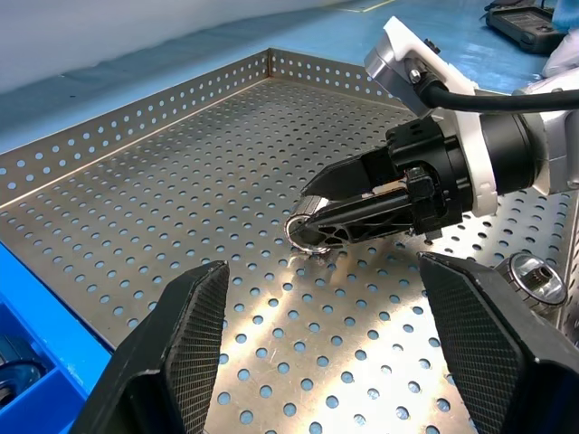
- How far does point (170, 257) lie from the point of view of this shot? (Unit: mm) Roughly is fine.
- Depth: 257 mm.
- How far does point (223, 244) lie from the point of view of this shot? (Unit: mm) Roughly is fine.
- Depth: 264 mm.
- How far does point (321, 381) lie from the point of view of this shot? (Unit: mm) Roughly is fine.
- Depth: 183 mm.
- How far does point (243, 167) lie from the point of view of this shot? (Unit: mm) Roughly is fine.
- Depth: 344 mm.
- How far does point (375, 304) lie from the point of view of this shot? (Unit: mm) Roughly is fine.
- Depth: 219 mm.
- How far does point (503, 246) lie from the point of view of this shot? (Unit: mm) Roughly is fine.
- Depth: 255 mm.
